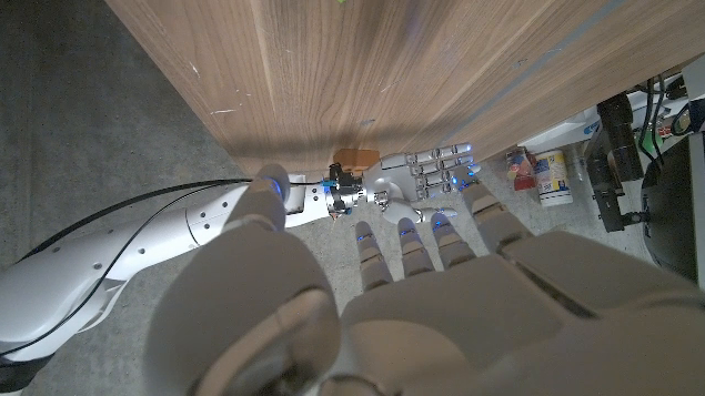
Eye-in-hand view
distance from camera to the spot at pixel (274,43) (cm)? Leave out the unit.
25.6

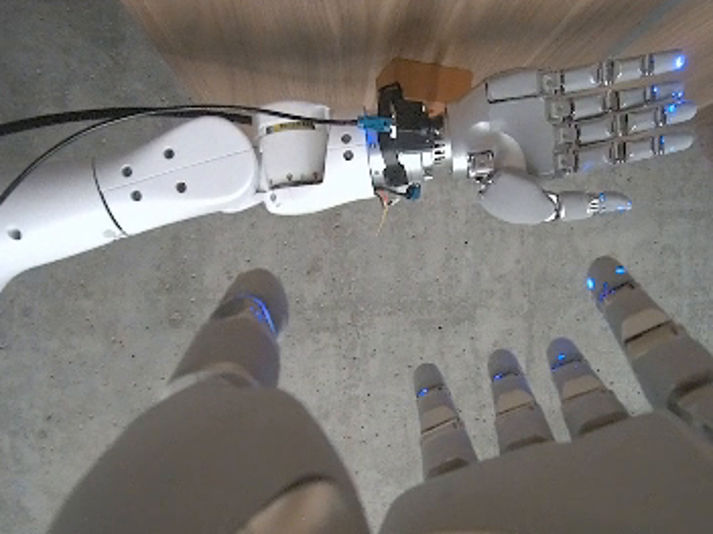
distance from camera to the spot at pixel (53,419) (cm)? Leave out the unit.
83.5

